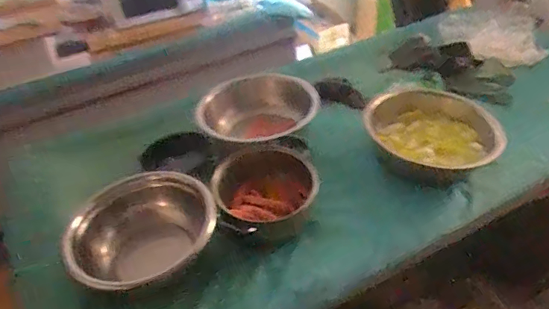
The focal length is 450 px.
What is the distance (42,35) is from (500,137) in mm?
1823

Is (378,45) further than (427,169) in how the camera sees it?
Yes

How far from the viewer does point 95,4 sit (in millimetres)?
2313

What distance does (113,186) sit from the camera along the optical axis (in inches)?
40.99

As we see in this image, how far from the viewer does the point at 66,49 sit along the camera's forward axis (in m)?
2.054

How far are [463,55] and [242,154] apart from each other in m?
0.949

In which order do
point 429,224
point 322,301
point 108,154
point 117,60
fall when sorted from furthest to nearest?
point 117,60 → point 108,154 → point 429,224 → point 322,301

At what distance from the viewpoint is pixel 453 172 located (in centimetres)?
112.6

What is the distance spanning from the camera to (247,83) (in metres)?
1.352

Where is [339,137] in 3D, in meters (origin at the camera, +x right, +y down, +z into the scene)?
(0.173, -0.044, 1.193)

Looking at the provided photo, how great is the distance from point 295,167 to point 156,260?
401mm

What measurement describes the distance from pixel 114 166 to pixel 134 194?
38.1 centimetres

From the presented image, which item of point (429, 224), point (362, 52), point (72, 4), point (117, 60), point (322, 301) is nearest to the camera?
point (322, 301)

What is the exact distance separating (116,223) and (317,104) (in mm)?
597

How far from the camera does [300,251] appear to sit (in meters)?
0.951

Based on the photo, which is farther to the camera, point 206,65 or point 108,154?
point 206,65

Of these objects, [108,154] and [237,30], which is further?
[237,30]

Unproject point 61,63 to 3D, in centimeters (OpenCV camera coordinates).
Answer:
(-96.3, -41.0, 203.4)

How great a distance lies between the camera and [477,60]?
1561 millimetres

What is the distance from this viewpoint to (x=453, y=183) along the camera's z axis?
43.73 inches

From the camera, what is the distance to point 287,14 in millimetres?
2159

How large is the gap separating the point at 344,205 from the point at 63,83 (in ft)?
5.319

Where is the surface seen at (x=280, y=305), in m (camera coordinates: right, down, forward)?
(0.013, 0.311, 0.927)
